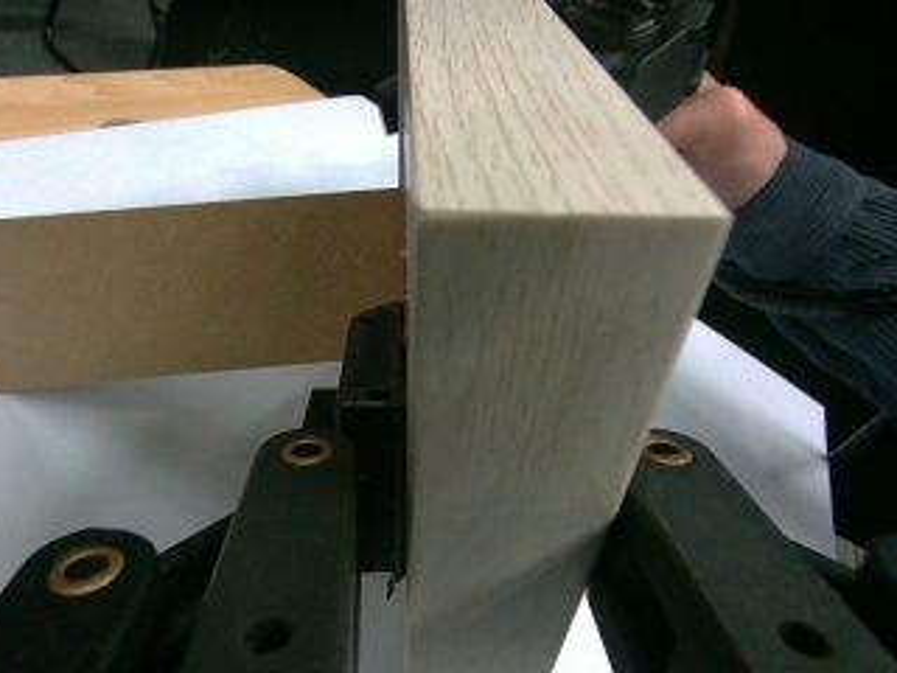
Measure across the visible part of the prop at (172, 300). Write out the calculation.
Physical span: about 5.5 cm
Edges: (166, 208), (178, 373)
Span in pixels = sqrt((178 - 166)^2 + (373 - 208)^2) = 165 px
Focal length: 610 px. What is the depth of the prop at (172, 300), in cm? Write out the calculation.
Distance = focal length * physical span / span in pixels = 610 * 5.5 / 165 = 20.3 cm
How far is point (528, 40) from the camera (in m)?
0.09
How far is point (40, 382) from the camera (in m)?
0.21
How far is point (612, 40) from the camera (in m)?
0.24
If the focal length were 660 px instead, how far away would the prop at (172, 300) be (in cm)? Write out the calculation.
Distance = focal length * physical span / span in pixels = 660 * 5.5 / 165 = 22.0 cm
